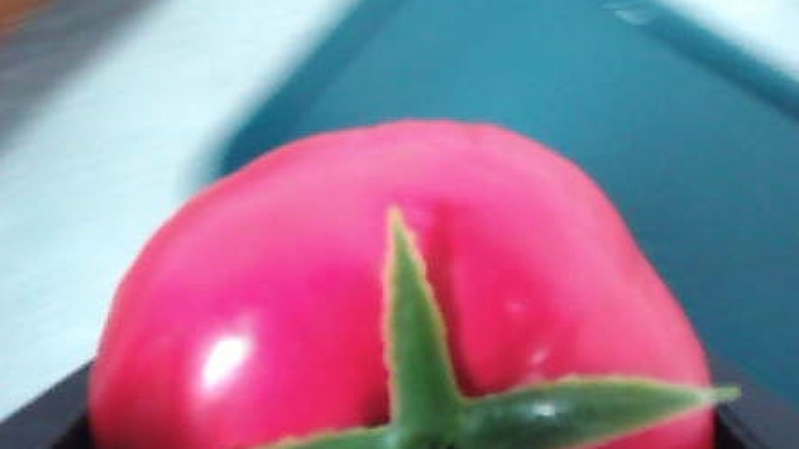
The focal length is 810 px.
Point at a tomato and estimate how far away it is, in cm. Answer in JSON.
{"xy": [252, 342], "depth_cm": 7.9}
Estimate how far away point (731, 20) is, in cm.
29.1
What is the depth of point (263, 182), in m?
0.093
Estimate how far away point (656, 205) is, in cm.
26.5
